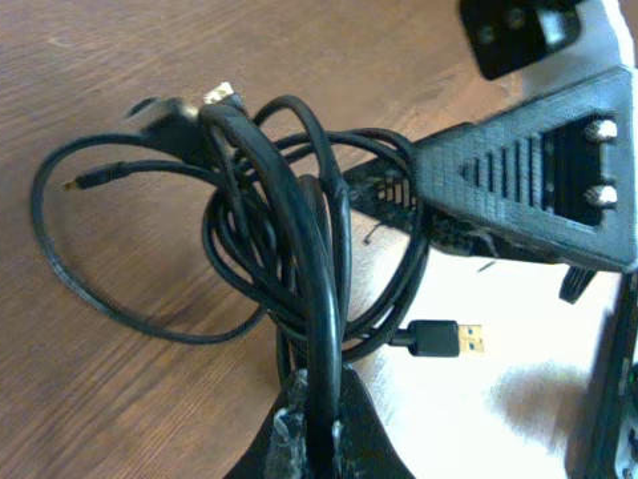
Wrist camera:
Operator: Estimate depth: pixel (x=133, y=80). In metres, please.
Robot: approximately 0.326 metres
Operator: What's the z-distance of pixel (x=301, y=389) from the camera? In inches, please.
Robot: approximately 3.2 inches
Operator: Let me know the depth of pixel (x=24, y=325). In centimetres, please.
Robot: approximately 24.2 centimetres
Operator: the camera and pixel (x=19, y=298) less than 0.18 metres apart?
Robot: nope
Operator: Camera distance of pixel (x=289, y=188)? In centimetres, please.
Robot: approximately 8.1 centimetres
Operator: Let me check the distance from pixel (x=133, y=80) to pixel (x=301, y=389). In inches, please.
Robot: approximately 12.4 inches
